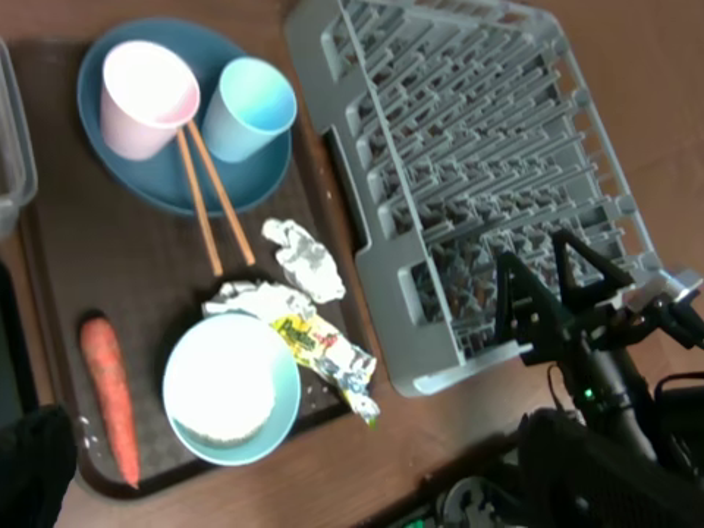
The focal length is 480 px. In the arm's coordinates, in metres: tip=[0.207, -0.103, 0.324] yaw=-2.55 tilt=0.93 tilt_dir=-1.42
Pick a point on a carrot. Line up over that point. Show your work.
Carrot: pixel (107, 393)
Spot straight below the gripper: (79, 435)
Error right in the picture ≈ 0.013 m
Error up in the picture ≈ 0.031 m
Picture right, in the arm's axes = (cos(yaw), sin(yaw)) = (cos(-2.55), sin(-2.55)) = (-0.830, -0.558)
Picture up, in the arm's axes = (-sin(yaw), cos(yaw)) = (0.558, -0.830)
Move = error right * picture right + error up * picture up = 0.013 * (-0.830, -0.558) + 0.031 * (0.558, -0.830) = (0.007, -0.033) m
New position = tip + move = (0.207, -0.103) + (0.007, -0.033) = (0.214, -0.136) m
Distance to move = sqrt(0.007^2 + (-0.033)^2) = 0.034 m
Lined up to begin with (within 0.02 m)? 0.034 >= 0.02, so no
